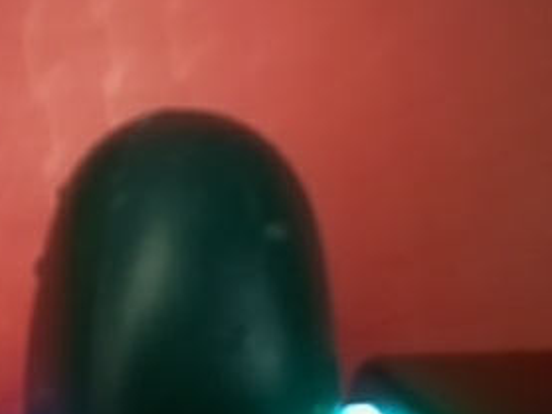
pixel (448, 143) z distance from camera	91 millimeters
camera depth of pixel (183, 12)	87 millimeters
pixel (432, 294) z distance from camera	90 millimeters
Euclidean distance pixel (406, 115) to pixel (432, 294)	24 millimeters
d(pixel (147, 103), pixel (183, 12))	13 millimeters
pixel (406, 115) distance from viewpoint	91 millimeters
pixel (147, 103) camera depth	86 millimeters
